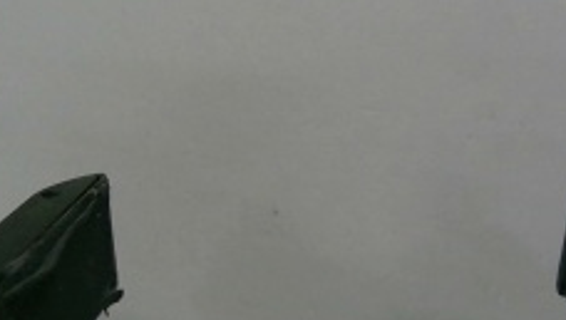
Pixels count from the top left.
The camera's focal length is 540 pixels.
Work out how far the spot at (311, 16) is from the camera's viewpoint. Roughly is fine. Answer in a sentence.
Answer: The estimated depth of the spot at (311, 16) from the camera is 18 cm.
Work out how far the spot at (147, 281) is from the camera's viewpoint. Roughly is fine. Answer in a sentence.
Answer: The estimated depth of the spot at (147, 281) from the camera is 13 cm.
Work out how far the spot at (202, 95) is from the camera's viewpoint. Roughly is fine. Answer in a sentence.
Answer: The estimated depth of the spot at (202, 95) from the camera is 16 cm.
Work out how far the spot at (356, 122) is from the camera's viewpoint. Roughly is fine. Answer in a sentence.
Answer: The estimated depth of the spot at (356, 122) from the camera is 16 cm.
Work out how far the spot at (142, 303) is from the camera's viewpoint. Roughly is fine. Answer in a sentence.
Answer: The estimated depth of the spot at (142, 303) from the camera is 12 cm.
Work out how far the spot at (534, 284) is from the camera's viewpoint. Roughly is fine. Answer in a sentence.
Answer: The estimated depth of the spot at (534, 284) from the camera is 13 cm.
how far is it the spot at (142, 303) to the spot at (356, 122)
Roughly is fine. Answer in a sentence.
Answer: The direct distance between the spot at (142, 303) and the spot at (356, 122) works out to 8 cm.
